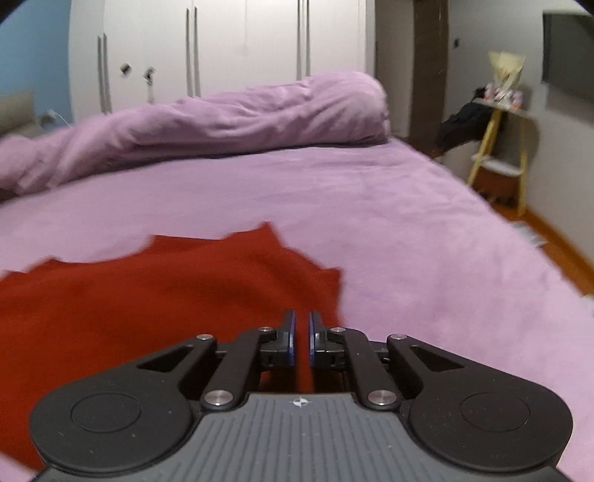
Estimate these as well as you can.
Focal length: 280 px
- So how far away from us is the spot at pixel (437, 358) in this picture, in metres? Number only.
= 0.075
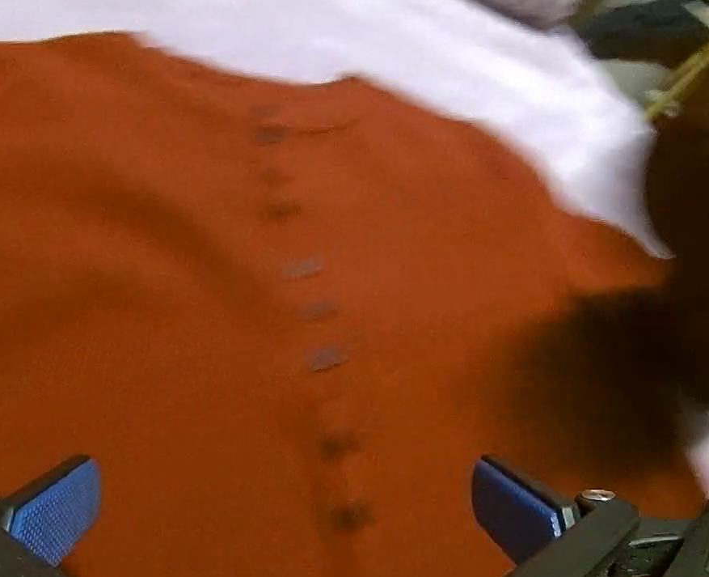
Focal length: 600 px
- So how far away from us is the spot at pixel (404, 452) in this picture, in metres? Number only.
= 0.234
